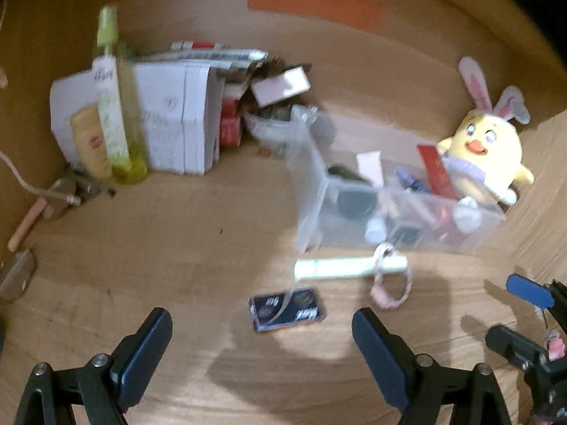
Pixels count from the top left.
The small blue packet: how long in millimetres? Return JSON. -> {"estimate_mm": 54}
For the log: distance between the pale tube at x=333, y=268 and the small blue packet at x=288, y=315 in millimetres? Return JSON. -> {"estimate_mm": 55}
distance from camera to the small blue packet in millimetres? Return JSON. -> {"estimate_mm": 164}
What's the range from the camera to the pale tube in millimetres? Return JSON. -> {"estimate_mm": 187}
